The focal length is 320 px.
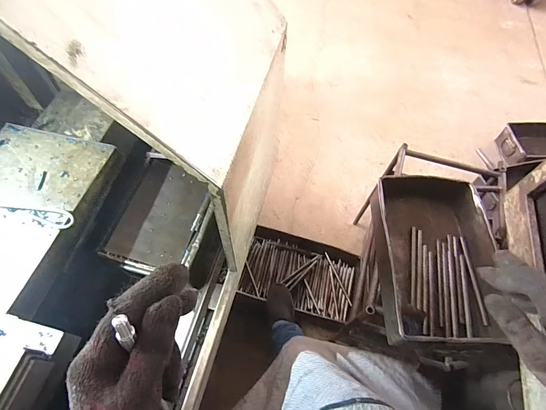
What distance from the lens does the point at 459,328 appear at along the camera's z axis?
828mm

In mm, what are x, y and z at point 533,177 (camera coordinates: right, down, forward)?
(681, -72, 841)

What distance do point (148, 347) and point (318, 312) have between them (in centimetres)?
124.9

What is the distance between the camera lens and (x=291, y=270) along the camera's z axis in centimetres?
148.2

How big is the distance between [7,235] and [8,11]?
50.3 centimetres

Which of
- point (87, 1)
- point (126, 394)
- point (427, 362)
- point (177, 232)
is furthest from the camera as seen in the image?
point (427, 362)

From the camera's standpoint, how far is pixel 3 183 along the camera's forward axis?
0.697m

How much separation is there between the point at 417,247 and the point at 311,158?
1.178 meters

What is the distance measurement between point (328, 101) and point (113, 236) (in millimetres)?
1977

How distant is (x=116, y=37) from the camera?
14.41 inches

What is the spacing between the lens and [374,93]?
241.1 cm

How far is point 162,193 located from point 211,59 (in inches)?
17.50

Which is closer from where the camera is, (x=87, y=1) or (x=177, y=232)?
(x=87, y=1)

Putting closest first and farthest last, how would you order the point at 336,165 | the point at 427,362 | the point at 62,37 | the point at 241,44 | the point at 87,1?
the point at 62,37, the point at 87,1, the point at 241,44, the point at 427,362, the point at 336,165

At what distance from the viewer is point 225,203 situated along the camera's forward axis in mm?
468

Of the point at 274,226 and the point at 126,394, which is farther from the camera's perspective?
the point at 274,226

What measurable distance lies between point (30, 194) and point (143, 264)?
27.0 centimetres

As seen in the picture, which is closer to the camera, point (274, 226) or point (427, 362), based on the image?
point (427, 362)

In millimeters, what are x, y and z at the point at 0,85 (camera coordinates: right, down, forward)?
(-886, -388, 1046)

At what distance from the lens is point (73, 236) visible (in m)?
0.663

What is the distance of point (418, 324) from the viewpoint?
0.833 meters

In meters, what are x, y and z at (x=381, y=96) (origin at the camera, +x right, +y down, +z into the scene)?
(0.805, -0.805, 2.393)

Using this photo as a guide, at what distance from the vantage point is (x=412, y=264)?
3.054 feet
